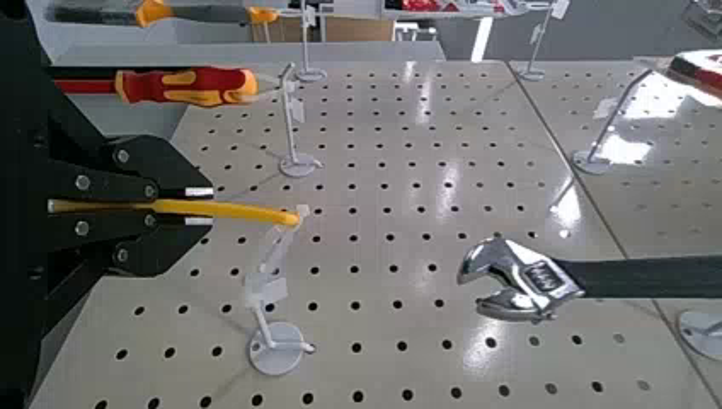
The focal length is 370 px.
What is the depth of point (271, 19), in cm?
40.0
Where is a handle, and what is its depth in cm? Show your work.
Location: (206, 87)
Opposite edges: (116, 86), (257, 86)
Apparent size = 257 - 116 = 141 px
Actual size ~ 10.1 cm
Distance from the camera = focal length * actual size / apparent size = 370 * 10.1 / 141 = 26.5 cm
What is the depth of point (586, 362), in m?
0.228
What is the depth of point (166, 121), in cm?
44.4
